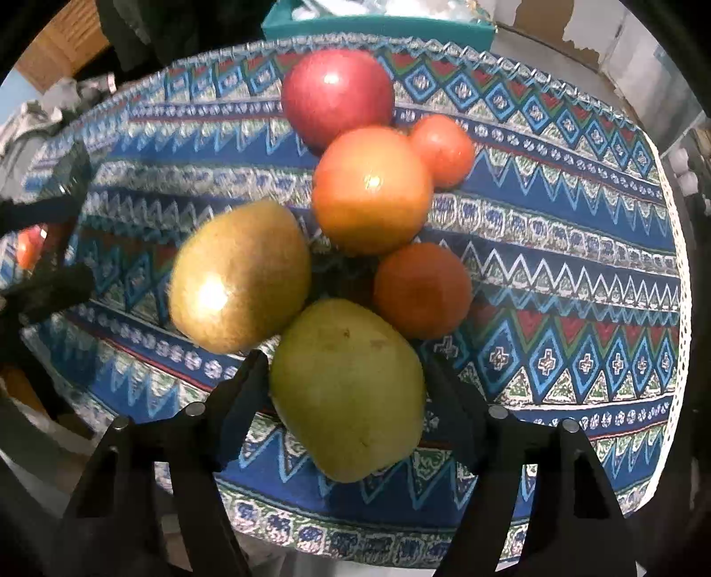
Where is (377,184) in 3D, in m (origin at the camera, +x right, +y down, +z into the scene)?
(0.014, -0.043, 0.107)

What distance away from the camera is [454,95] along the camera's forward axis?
0.564 ft

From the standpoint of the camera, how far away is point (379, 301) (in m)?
0.123

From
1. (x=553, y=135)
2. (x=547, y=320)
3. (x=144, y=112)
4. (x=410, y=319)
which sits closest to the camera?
(x=410, y=319)

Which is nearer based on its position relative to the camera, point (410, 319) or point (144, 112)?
point (410, 319)

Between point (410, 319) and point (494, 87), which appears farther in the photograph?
point (494, 87)

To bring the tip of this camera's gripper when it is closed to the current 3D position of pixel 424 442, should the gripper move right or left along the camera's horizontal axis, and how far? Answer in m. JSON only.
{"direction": "right", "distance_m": 0.041}

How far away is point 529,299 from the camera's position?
0.464 feet

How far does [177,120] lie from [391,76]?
0.201m

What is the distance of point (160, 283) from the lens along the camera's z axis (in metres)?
0.165

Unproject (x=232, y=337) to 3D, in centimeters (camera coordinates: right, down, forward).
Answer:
(-4.5, 2.0, 10.2)

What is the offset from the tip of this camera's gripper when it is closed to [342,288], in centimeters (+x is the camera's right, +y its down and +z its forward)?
(-0.2, -3.6, 2.8)

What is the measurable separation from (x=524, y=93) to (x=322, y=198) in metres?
0.221

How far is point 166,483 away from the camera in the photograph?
11.3 cm

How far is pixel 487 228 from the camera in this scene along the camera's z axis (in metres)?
0.156

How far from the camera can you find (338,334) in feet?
0.310

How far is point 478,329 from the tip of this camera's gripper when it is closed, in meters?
0.078

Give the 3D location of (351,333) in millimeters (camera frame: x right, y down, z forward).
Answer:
(3, 16, 95)

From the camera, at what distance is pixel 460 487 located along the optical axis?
11.0cm

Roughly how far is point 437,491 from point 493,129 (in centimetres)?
24.9

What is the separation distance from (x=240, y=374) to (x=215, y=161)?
0.569 ft

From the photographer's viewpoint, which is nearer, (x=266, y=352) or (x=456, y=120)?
(x=266, y=352)

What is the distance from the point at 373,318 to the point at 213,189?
15.6 centimetres

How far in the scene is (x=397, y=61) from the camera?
0.173 metres

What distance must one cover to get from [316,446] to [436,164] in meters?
0.145

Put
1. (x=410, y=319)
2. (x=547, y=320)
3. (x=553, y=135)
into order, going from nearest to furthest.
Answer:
(x=410, y=319)
(x=547, y=320)
(x=553, y=135)

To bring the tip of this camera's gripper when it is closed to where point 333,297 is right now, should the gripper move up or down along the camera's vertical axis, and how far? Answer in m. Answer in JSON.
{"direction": "up", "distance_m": 0.031}
